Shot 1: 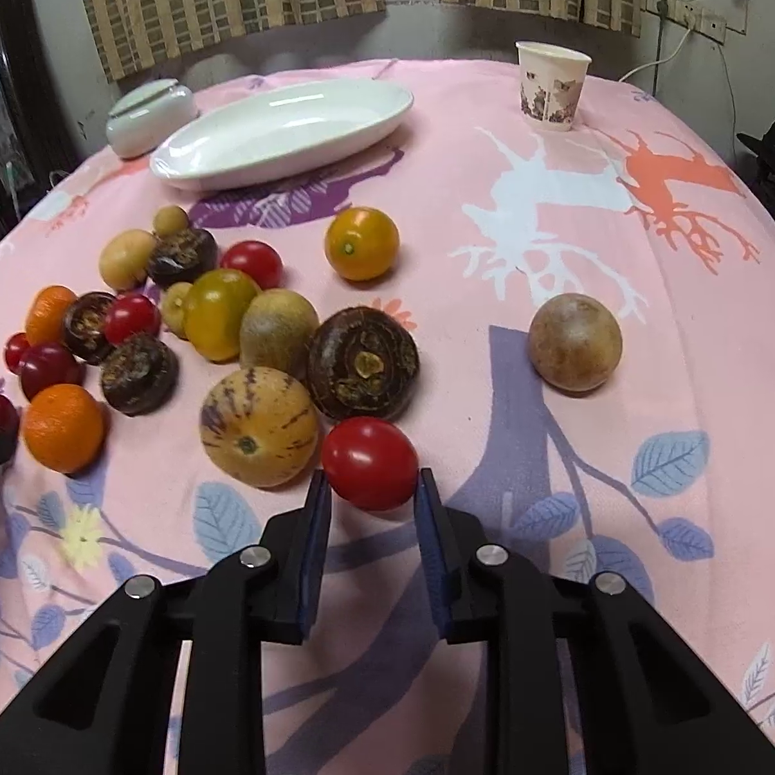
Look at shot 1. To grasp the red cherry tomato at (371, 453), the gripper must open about 3 cm.
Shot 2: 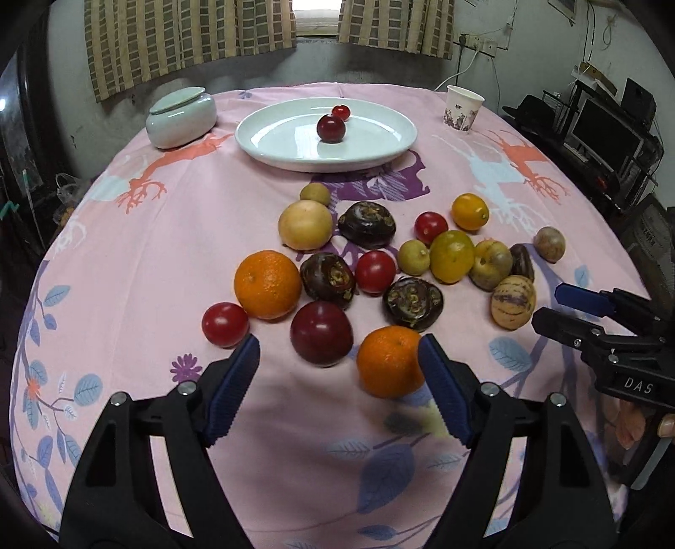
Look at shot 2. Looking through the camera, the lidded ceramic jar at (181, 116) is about 31 cm away.
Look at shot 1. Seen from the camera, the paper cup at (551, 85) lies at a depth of 26 cm.
